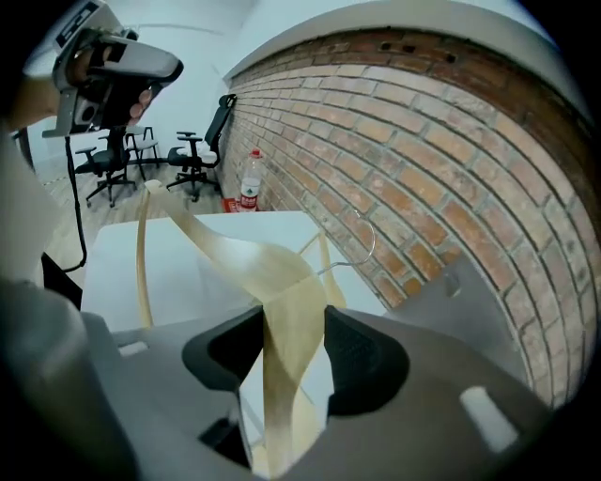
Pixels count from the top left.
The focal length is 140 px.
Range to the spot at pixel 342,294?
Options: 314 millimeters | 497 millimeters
314 millimeters
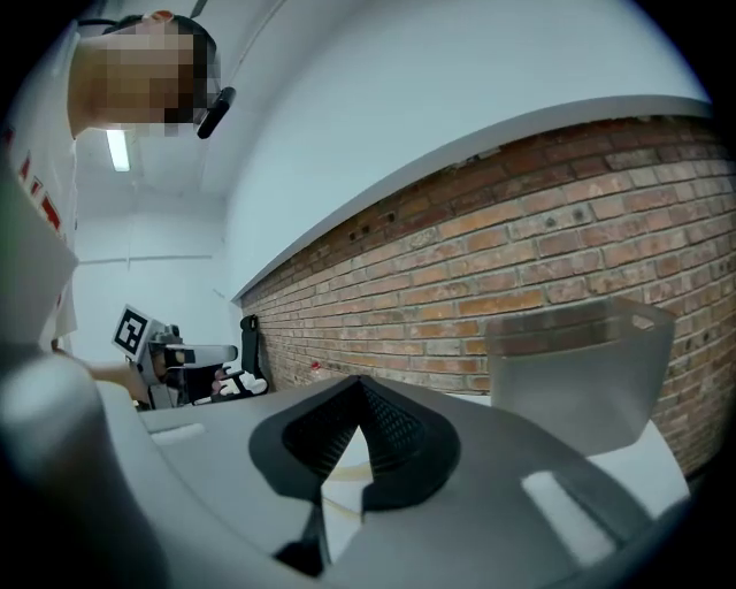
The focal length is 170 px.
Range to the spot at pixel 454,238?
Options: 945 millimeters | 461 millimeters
461 millimeters
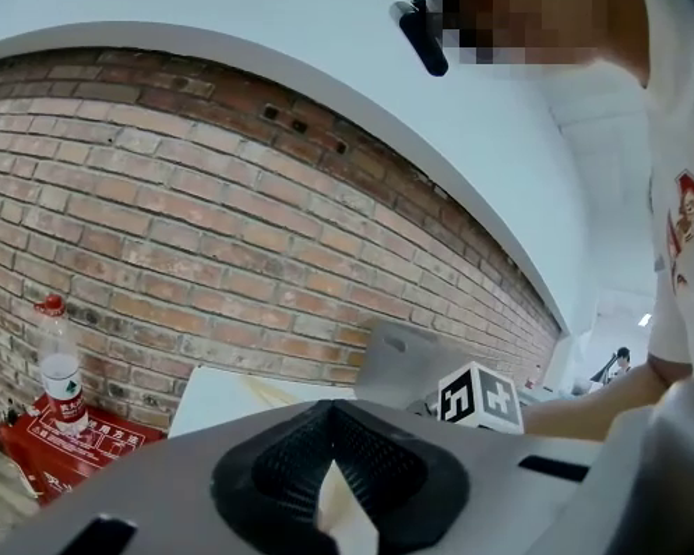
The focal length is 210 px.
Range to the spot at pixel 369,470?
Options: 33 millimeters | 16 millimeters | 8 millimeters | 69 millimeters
69 millimeters
